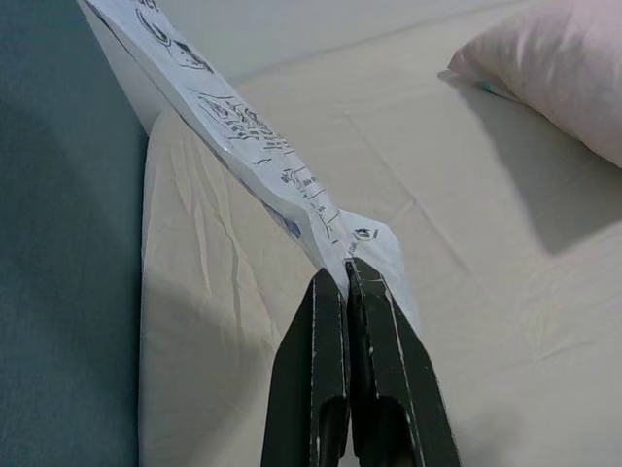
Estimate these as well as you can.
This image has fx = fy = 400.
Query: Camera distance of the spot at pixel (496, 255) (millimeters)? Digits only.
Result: 460
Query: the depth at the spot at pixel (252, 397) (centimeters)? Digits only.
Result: 41.0
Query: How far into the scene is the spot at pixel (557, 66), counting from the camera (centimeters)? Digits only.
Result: 46.8
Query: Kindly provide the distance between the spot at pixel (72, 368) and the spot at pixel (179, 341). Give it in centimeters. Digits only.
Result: 12.9
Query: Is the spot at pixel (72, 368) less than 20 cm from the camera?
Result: No
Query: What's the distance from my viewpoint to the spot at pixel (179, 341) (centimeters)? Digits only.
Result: 46.2
